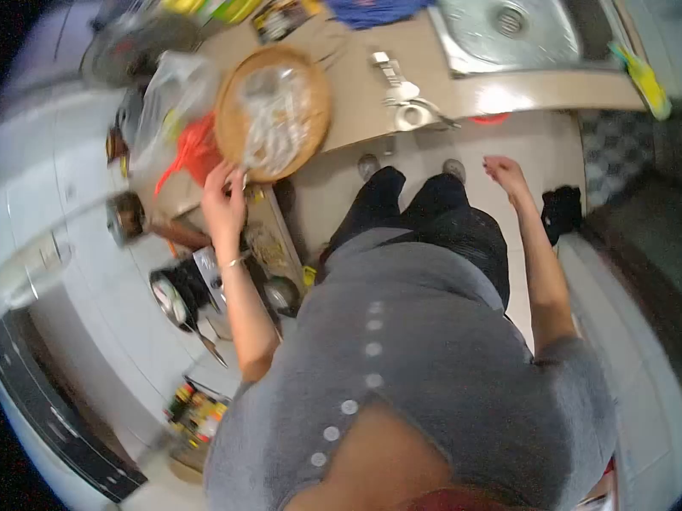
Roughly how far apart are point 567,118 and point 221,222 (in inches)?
54.22

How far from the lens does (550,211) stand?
0.945 m

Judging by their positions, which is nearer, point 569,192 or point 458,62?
point 458,62

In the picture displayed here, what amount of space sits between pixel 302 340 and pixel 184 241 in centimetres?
87.0

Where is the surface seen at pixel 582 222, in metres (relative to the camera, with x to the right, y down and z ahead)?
(1.186, -0.155, 0.874)

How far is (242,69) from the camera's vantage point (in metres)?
0.399

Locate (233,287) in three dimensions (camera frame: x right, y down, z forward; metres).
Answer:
(-0.172, 0.051, 0.391)

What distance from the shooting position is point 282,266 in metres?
1.302

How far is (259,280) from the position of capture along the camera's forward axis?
4.296 ft

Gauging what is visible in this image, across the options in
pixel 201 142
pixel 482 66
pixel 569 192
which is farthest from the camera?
pixel 569 192

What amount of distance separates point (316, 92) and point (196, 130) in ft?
0.971

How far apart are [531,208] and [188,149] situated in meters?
0.712

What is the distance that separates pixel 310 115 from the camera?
1.438 feet

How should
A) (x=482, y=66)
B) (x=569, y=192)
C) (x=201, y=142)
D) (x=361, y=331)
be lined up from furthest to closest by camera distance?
(x=569, y=192), (x=201, y=142), (x=482, y=66), (x=361, y=331)

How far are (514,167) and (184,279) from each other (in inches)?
44.36

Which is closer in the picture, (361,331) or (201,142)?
(361,331)

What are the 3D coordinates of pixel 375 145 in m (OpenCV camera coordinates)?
(0.158, -0.520, 1.159)

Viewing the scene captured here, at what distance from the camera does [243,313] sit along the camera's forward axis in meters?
0.394

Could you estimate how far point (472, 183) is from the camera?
1077 mm

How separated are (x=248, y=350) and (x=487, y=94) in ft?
1.869

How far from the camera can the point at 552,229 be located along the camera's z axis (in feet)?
3.191

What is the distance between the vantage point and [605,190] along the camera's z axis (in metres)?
0.768
